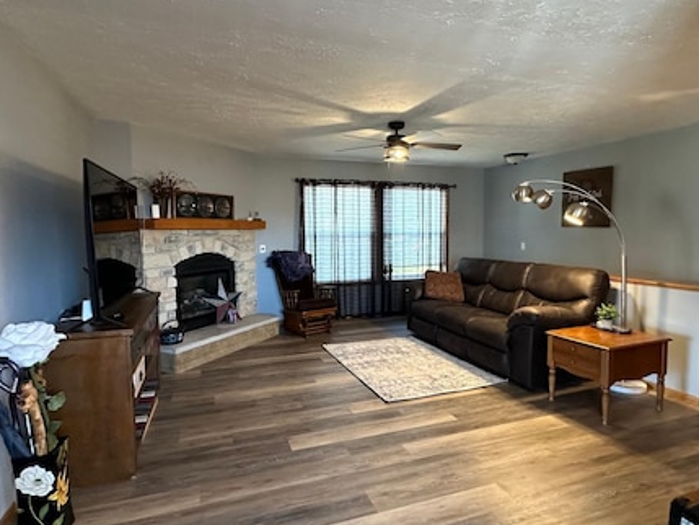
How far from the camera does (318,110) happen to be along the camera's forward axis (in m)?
3.58

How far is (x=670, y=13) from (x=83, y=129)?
406 centimetres

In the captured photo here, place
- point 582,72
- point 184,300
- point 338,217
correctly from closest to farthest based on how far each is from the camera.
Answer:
point 582,72
point 184,300
point 338,217

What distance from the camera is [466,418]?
315 centimetres

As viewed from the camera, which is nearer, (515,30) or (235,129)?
(515,30)

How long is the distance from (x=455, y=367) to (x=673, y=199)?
2748 mm

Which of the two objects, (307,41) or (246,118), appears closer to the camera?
(307,41)

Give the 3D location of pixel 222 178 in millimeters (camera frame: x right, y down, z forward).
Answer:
(-1530, -1012, 5203)

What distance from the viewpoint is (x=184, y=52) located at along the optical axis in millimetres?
2460

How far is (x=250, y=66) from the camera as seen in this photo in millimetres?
2642

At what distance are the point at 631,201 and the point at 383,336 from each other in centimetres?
321

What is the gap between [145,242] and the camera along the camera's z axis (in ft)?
14.0

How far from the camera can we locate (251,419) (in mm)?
3144

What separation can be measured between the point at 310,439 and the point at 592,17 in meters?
2.83

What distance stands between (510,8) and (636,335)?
8.50 ft

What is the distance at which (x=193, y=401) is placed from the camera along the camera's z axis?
3.46 m

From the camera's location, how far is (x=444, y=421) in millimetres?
3099

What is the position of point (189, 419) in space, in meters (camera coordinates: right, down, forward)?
(-1.15, 1.13, 3.14)

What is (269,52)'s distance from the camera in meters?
2.45

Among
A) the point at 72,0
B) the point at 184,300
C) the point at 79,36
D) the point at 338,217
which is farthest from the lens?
the point at 338,217

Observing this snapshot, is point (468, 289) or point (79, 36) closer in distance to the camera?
point (79, 36)

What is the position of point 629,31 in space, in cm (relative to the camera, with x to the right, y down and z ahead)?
(141, -116, 215)

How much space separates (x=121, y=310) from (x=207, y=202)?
2147mm
